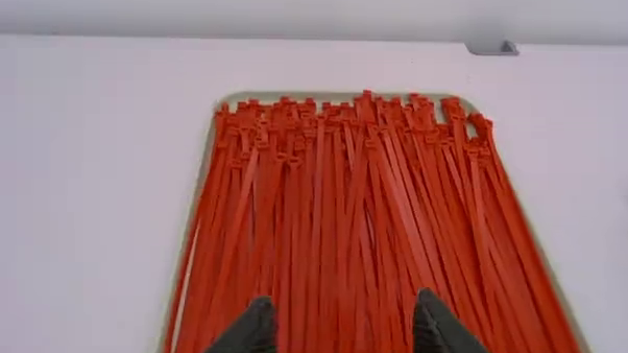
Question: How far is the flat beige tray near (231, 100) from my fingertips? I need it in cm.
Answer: 34.7 centimetres

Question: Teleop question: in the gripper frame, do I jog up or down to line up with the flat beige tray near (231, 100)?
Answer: down

